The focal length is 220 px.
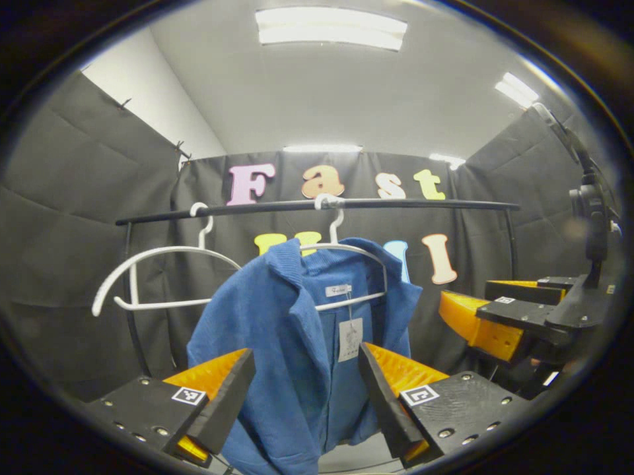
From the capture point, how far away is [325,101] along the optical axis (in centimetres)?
197.1

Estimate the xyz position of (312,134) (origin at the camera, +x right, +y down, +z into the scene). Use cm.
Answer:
(-4.2, -163.3, 261.5)

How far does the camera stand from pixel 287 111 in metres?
2.172

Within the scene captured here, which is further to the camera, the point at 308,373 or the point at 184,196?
the point at 184,196

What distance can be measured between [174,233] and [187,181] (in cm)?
43.5

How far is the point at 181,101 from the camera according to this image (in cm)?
152.3

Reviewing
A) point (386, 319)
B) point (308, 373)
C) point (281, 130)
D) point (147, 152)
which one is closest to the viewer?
point (308, 373)

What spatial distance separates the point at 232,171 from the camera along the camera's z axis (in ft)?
4.046

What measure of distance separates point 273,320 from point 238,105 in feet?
9.155

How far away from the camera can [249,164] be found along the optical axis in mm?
1266

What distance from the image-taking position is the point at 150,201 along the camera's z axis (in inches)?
36.18

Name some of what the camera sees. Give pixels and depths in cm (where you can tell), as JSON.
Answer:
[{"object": "jacket", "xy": [288, 342], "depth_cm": 22.2}, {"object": "bare hanger", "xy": [148, 276]}, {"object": "rail", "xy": [311, 205], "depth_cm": 39.8}]

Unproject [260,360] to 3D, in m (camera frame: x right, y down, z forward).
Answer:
(-0.063, 0.162, 0.199)

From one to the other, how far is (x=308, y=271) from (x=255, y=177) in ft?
3.549

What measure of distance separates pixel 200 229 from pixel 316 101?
2.101 m

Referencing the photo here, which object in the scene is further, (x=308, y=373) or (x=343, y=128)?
(x=343, y=128)

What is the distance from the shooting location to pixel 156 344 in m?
0.720

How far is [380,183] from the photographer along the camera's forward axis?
51.59 inches
